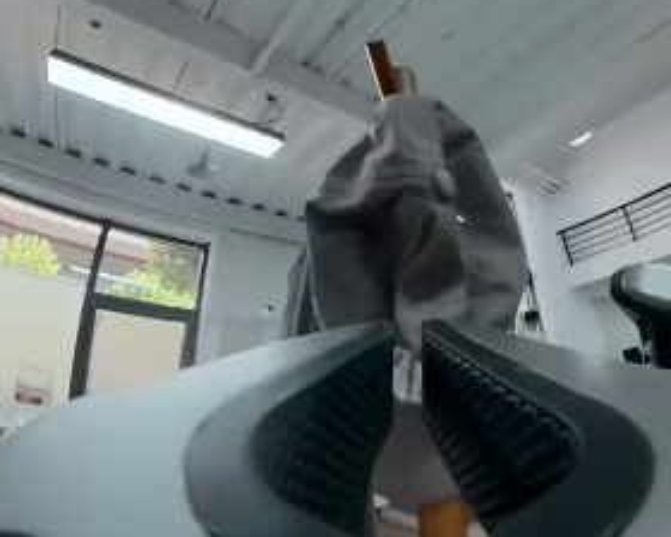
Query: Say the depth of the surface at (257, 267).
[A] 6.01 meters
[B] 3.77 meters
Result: B
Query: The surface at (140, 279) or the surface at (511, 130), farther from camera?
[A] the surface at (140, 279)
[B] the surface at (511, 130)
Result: A
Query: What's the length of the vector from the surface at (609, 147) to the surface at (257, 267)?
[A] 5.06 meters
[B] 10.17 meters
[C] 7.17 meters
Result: C
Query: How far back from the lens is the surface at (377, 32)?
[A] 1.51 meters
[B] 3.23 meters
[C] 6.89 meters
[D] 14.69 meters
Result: A
